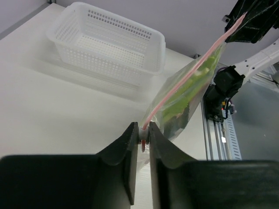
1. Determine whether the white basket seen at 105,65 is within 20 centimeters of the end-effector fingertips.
Nope.
